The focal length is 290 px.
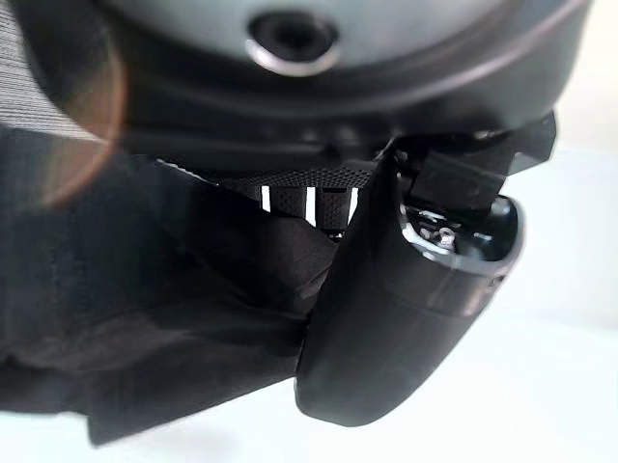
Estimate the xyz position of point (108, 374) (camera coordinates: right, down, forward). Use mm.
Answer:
(-67, 42, 92)

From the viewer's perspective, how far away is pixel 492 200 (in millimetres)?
66

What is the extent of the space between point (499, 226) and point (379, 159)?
3.3 centimetres

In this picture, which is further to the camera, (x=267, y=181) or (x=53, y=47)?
(x=267, y=181)

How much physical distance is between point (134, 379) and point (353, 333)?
2.83 inches

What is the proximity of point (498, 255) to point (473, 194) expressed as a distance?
0.047 ft

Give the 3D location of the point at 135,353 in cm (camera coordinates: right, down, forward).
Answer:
(-5.8, 3.5, 9.1)

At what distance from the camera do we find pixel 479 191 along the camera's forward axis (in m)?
0.066

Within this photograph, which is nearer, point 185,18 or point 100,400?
point 185,18

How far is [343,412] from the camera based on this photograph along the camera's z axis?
0.311 ft

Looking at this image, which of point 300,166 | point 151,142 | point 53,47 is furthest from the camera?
point 300,166

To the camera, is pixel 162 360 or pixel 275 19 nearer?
pixel 275 19

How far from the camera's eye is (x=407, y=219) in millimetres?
61

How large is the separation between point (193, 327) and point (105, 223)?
47mm

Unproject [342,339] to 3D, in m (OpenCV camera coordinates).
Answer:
(0.005, 0.027, 0.082)

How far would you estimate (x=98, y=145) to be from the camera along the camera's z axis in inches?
4.69

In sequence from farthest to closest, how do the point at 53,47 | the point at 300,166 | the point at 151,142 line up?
the point at 300,166 → the point at 151,142 → the point at 53,47

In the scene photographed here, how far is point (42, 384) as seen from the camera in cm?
9.6

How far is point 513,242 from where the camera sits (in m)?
0.066

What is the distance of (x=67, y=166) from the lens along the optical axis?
110 millimetres

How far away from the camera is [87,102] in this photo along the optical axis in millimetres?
50

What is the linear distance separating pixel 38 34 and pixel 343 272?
0.229ft
